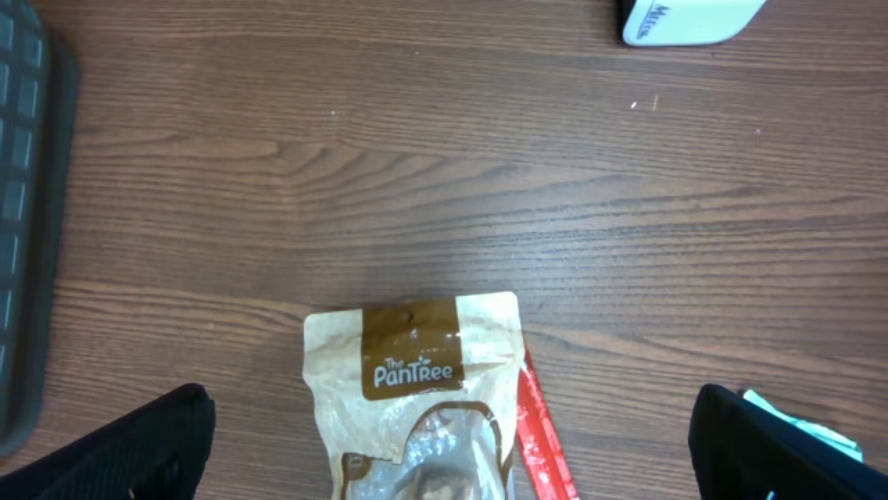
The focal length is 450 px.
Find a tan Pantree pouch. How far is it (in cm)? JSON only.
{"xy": [411, 368], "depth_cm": 30.6}
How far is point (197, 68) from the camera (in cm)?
36.0
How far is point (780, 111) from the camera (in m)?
0.343
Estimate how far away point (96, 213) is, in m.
0.351
